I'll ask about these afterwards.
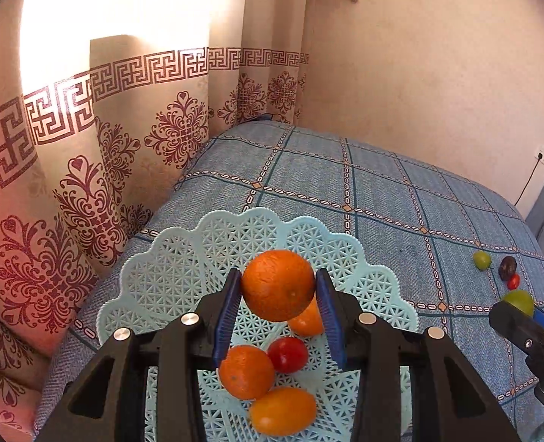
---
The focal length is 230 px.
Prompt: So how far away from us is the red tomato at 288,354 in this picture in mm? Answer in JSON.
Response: {"estimate_mm": 142}

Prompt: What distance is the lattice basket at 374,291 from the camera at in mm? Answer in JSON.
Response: {"estimate_mm": 171}

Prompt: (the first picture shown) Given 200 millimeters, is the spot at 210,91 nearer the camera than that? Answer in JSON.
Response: {"estimate": false}

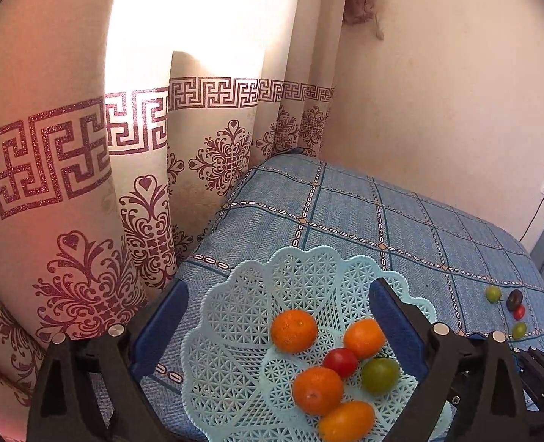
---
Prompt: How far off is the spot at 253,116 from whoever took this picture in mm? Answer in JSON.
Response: {"estimate_mm": 380}

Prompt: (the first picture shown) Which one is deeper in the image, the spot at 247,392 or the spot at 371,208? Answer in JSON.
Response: {"estimate": "spot at 371,208"}

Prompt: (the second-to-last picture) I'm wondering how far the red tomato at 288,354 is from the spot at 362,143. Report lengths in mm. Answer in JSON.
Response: {"estimate_mm": 517}

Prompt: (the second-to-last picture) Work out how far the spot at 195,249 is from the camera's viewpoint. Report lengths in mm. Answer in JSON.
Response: {"estimate_mm": 186}

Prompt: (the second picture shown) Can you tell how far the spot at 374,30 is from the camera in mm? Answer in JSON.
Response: {"estimate_mm": 746}

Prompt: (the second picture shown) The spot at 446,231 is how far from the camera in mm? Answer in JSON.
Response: {"estimate_mm": 394}

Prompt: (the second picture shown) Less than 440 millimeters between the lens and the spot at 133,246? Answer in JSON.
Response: {"estimate": true}

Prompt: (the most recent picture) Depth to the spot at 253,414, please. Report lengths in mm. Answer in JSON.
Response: {"estimate_mm": 130}

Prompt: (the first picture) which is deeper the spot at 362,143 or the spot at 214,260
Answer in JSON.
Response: {"estimate": "spot at 362,143"}

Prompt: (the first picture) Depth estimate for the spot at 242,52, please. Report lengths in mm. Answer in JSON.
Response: {"estimate_mm": 467}

